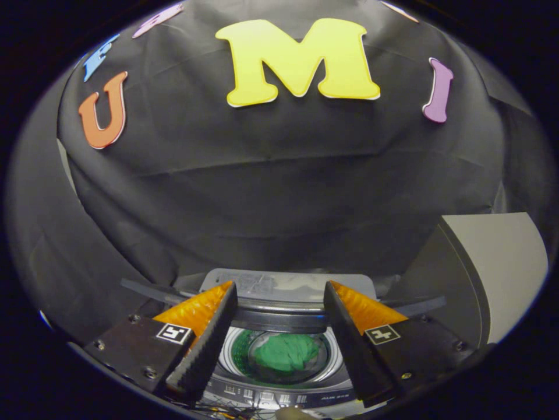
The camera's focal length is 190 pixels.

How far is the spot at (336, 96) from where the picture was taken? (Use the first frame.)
33.5 centimetres.
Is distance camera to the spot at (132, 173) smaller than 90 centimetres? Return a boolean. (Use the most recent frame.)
true
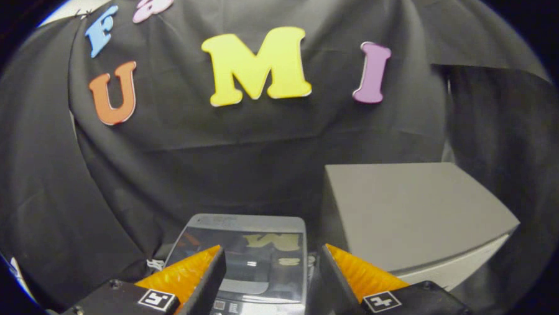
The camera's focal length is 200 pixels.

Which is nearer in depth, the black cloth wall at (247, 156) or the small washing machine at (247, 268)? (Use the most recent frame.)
The small washing machine is closest.
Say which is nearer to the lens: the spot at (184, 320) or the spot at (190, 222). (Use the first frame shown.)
The spot at (184, 320) is closer.
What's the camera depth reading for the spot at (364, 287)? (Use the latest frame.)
7.8 centimetres from the camera.
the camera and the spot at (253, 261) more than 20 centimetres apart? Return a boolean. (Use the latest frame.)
true
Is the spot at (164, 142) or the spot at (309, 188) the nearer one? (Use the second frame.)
The spot at (164, 142), I think.
